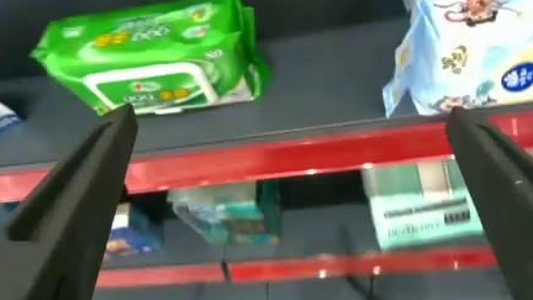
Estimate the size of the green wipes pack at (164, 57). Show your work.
Actual span ≈ 18.9 cm
Opposite edges: (53, 76), (254, 42)
Apparent span = √((254 - 53)² + (76 - 42)²) = 204 px
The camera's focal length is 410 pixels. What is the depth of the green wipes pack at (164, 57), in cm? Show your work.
Depth = focal length · actual span / apparent span = 410 · 18.9 / 204 = 38.0 cm
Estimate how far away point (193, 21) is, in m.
0.353
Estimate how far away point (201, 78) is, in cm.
36.6
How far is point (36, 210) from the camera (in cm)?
8.8
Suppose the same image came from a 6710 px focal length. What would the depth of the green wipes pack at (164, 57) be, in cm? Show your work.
Depth = focal length · actual span / apparent span = 6710 · 18.9 / 204 = 621.7 cm
